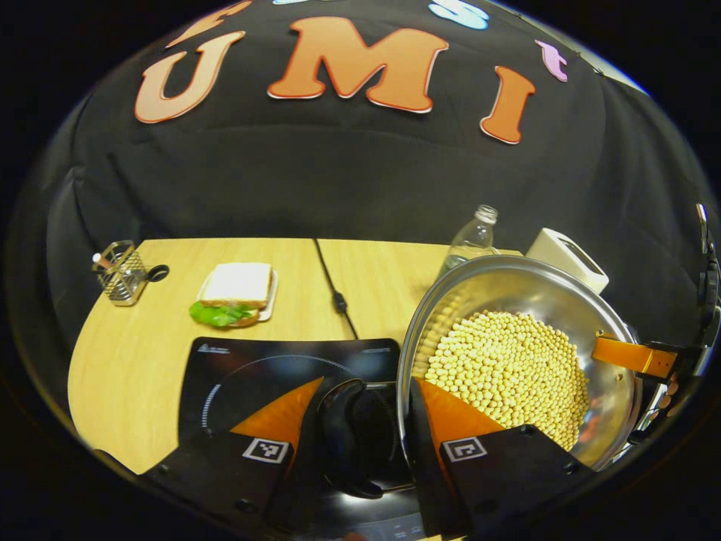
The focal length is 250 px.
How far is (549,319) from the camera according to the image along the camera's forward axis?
7.19 inches

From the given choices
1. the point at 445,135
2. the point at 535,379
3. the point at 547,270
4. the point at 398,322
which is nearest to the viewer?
the point at 535,379

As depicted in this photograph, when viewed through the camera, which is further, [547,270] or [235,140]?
[235,140]

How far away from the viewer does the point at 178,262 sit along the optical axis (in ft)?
1.301

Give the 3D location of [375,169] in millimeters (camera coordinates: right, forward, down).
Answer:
(35, 508, -264)

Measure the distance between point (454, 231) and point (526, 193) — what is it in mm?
305

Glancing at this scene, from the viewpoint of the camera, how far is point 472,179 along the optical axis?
1.833 feet

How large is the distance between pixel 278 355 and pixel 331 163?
0.448 metres

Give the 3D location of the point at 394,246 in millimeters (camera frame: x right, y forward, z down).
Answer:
(82, 567, -66)

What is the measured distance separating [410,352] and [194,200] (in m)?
0.619

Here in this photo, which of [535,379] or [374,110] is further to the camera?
[374,110]

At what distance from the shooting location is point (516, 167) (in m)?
0.540

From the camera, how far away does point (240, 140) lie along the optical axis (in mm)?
397

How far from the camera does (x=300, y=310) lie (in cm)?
36.2

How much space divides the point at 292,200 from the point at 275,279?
24.2 centimetres

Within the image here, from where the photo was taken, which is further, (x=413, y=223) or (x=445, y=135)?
(x=413, y=223)

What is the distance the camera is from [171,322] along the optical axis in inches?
11.17

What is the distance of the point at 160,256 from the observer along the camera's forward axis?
39.7 centimetres

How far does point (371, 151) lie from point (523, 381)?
53.2 centimetres

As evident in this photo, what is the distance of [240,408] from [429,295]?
204 millimetres

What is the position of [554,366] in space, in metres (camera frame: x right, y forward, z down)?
(0.182, 0.152, 0.101)

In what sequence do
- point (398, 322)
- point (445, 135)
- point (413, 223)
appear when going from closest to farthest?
point (398, 322), point (445, 135), point (413, 223)

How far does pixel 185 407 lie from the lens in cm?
14.9
